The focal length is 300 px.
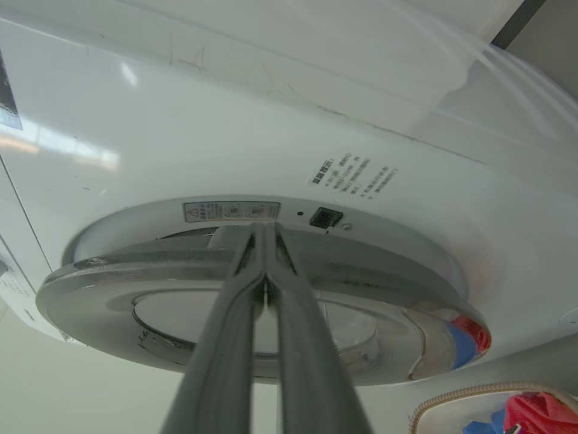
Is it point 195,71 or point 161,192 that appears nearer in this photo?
point 195,71

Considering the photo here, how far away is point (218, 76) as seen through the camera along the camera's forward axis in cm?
14.0

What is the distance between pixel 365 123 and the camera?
164 millimetres

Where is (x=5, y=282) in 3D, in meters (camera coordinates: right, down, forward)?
(-0.363, 0.084, 0.340)

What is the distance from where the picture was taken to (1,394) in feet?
2.107

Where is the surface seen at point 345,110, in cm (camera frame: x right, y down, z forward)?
(3.0, -5.8, 16.2)

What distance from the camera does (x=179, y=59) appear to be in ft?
0.439

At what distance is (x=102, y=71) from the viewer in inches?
5.19

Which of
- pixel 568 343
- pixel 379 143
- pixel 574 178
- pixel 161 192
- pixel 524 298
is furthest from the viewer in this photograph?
pixel 568 343

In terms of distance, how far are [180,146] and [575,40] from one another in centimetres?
77.4

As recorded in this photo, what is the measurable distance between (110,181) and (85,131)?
41mm

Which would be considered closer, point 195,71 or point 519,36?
point 195,71

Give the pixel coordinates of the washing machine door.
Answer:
(107, 287)

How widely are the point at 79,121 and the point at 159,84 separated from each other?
5.6 centimetres

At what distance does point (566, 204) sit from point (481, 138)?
75 mm

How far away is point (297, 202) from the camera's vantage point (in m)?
0.205

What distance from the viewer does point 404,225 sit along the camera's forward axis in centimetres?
22.7

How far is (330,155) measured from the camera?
17.5 centimetres
